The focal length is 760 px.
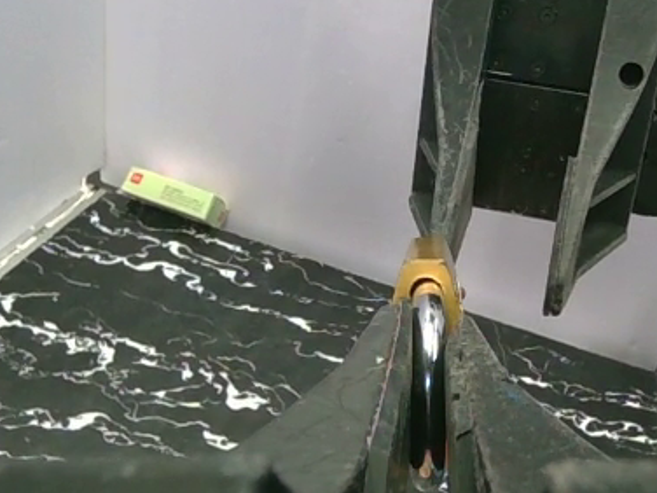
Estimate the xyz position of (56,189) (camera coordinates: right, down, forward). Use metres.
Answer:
(-0.313, -0.067, 0.937)

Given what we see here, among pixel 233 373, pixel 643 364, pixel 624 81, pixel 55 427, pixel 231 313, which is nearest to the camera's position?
pixel 624 81

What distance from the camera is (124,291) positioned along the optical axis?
840mm

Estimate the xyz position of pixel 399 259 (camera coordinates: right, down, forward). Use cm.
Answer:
(9.0, 1.6, 92.6)

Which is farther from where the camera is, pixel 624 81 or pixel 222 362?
pixel 222 362

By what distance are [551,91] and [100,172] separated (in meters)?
0.838

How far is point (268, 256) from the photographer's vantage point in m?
0.923

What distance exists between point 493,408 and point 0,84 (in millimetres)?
791

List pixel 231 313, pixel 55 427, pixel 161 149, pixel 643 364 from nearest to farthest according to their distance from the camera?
pixel 55 427
pixel 231 313
pixel 643 364
pixel 161 149

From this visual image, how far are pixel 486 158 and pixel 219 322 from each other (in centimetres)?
57.5

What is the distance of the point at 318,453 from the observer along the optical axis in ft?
0.256

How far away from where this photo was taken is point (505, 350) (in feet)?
2.752

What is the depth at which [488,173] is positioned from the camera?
0.283 meters

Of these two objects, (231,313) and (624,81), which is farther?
(231,313)

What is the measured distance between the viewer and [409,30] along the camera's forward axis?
0.773m

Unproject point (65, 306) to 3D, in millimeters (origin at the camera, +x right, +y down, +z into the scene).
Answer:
(-261, 60, 809)

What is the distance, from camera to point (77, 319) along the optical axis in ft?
2.611

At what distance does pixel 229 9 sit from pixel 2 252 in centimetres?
35.5

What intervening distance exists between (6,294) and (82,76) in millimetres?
263

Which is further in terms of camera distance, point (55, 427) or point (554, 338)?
point (554, 338)

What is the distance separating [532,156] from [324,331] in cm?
57.4

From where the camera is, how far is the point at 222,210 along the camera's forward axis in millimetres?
952

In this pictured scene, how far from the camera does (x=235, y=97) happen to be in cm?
88.8
